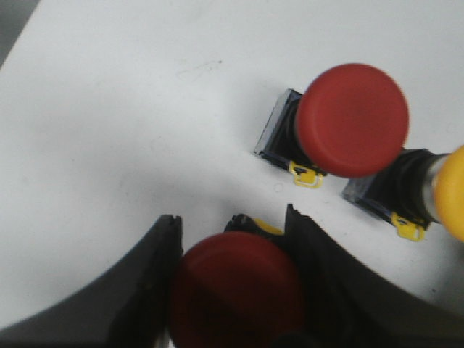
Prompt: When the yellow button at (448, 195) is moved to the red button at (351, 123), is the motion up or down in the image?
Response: up

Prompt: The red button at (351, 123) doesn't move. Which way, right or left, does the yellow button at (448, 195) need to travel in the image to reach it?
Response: left

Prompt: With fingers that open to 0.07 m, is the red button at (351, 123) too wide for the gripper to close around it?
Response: No.

